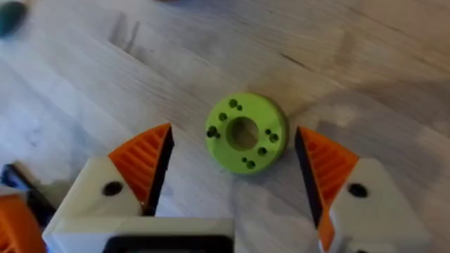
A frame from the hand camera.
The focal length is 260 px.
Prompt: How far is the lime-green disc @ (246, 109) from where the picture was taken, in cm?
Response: 27.1 centimetres

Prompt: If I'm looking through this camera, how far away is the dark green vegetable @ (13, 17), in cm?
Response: 44.5 centimetres

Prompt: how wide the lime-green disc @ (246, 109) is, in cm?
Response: 8.6 centimetres

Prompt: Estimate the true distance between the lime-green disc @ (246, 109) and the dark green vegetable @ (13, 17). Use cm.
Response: 46.0 centimetres

